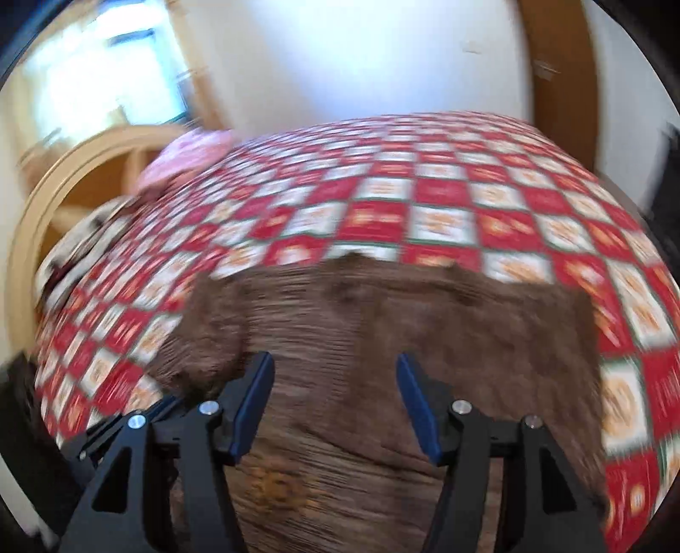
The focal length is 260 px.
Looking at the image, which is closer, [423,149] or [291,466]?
[291,466]

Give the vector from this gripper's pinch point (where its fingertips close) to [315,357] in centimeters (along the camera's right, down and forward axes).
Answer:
(-1.7, 2.2, 9.5)

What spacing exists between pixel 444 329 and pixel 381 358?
0.061m

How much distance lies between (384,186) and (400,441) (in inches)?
15.37

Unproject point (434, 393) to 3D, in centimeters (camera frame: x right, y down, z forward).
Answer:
(3.6, 3.6, 8.2)

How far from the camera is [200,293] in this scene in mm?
333

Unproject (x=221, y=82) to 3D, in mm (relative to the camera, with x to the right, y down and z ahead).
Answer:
(-935, -1742, 1512)

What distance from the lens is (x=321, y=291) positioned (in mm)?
275

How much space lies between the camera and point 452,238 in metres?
0.301

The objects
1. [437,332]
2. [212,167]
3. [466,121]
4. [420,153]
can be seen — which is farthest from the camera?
[212,167]

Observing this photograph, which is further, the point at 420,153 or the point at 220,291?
the point at 420,153

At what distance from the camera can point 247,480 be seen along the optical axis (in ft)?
0.504

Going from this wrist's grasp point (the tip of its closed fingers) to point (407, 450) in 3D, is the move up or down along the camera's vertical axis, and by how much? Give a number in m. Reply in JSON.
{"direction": "down", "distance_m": 0.071}

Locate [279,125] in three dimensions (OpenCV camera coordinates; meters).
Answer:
(-0.475, -1.468, 1.954)

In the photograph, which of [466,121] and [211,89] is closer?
[466,121]

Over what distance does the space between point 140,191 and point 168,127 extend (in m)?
0.622

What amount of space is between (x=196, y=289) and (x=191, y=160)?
41.55 inches

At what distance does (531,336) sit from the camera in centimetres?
16.9

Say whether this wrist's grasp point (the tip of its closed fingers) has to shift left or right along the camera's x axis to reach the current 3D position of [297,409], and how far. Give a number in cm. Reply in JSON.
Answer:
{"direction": "left", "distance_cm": 2.9}

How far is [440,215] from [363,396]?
0.273m

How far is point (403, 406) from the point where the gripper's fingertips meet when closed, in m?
0.077

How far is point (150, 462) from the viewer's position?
4.8 cm

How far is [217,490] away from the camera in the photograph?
1.70 inches

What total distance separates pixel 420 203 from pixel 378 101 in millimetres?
1877

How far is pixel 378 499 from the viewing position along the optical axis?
130 millimetres

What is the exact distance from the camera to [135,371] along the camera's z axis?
269 millimetres

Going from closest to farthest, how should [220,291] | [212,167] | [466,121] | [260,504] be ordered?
[260,504]
[220,291]
[466,121]
[212,167]
